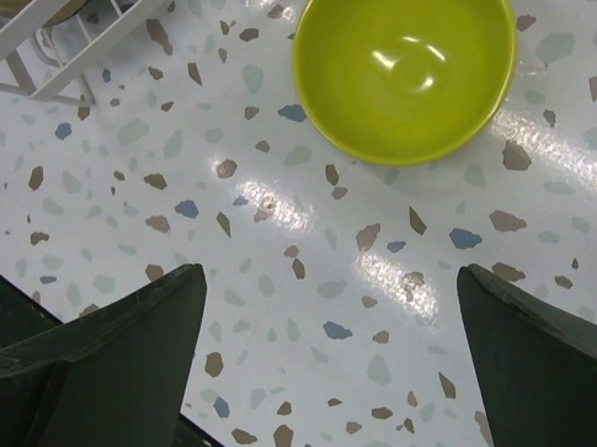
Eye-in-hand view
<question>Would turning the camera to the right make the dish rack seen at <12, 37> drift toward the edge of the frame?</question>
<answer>Yes</answer>
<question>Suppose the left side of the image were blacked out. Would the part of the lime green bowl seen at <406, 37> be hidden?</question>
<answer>No</answer>
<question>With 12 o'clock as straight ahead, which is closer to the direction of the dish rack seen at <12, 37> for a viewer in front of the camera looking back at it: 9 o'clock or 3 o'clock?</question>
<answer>3 o'clock</answer>
